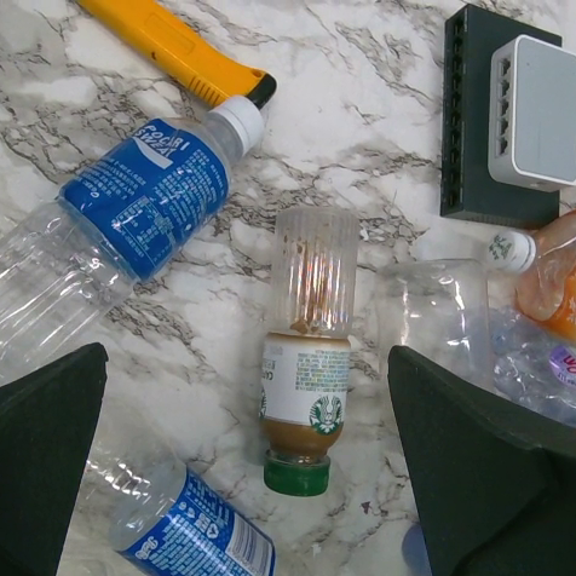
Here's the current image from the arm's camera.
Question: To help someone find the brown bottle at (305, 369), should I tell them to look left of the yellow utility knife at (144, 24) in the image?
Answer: no

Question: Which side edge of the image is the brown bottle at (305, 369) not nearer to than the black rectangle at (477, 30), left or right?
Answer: right

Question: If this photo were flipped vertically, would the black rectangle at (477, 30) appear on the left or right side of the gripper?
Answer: right

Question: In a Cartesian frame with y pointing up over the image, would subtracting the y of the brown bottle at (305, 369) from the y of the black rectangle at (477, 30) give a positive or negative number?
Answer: positive

